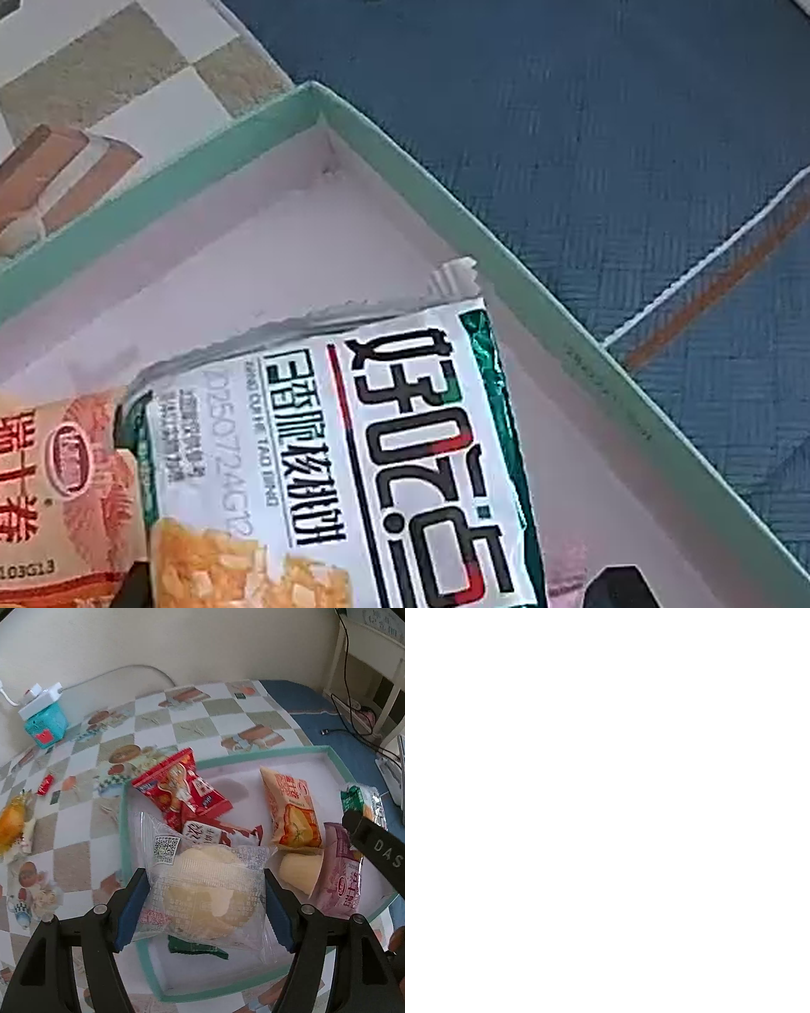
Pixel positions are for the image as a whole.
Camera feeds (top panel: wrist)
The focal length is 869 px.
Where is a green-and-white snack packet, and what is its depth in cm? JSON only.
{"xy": [347, 487], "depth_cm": 11.0}
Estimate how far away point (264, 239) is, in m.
0.233
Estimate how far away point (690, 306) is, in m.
0.200
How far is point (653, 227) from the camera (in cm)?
21.4
